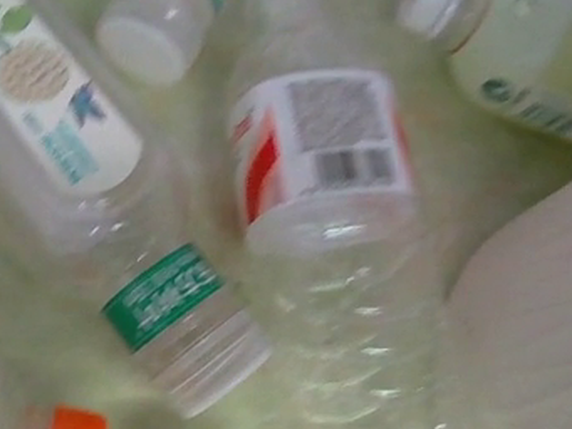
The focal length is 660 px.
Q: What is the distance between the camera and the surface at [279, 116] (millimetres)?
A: The distance between the lens and the surface at [279, 116] is 238 millimetres.
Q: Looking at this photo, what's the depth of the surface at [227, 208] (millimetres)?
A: Seen from the camera, the surface at [227, 208] lies at a depth of 280 millimetres.
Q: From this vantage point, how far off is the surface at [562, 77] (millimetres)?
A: The depth of the surface at [562, 77] is 326 millimetres.
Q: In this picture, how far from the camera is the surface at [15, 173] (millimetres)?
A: Measured from the camera, the surface at [15, 173] is 197 millimetres away.
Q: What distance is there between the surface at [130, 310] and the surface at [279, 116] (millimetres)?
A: The segment joining the surface at [130, 310] and the surface at [279, 116] has a length of 87 millimetres.
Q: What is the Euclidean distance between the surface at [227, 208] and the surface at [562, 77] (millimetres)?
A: The surface at [562, 77] lies at a distance from the surface at [227, 208] of about 168 millimetres.
